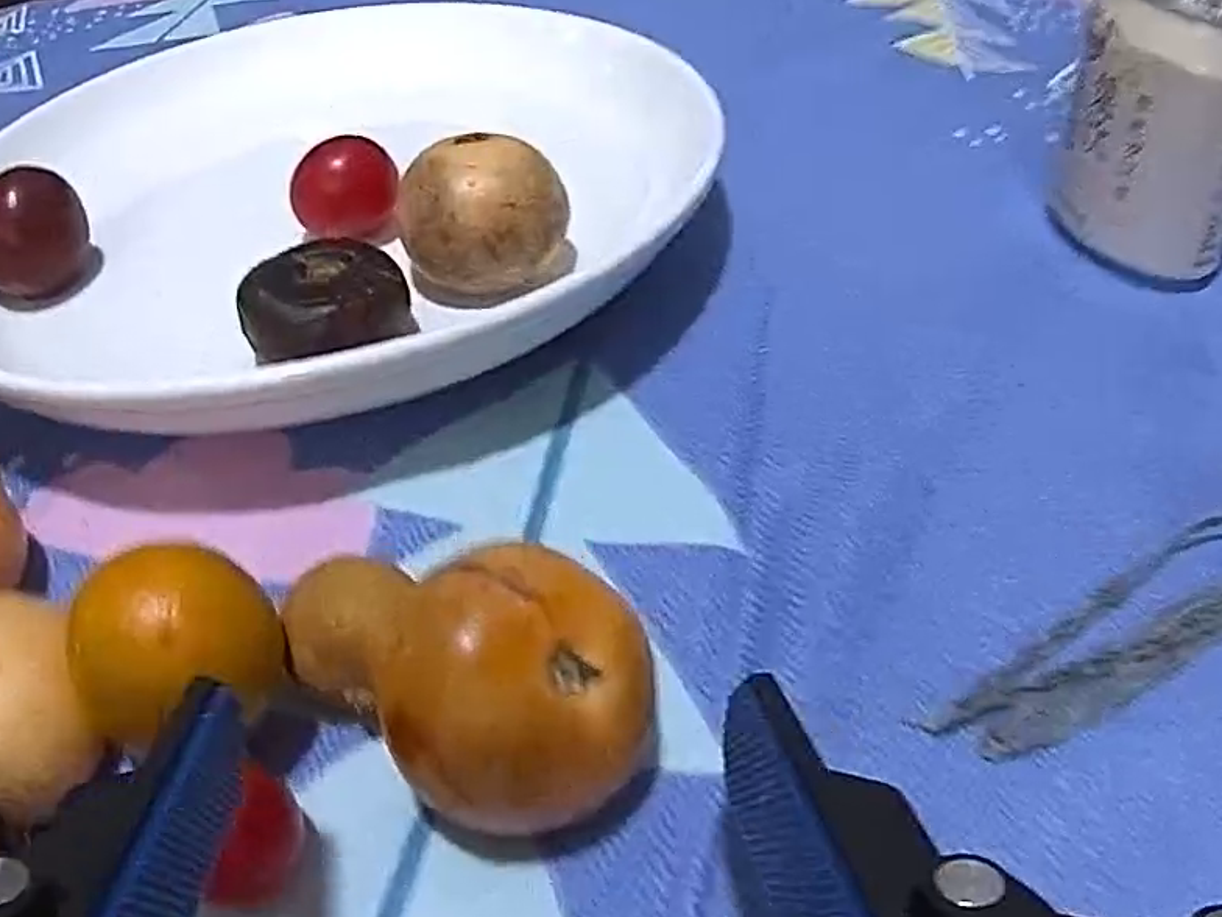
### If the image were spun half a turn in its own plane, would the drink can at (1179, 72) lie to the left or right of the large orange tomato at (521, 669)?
left

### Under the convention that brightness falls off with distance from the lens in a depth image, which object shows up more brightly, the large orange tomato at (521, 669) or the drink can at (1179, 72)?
the large orange tomato

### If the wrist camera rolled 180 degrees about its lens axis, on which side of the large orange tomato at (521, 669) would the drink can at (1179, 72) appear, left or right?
left

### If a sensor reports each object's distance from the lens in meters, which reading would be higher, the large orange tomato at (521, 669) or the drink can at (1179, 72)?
the drink can

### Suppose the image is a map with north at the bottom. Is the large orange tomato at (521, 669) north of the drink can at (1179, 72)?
yes

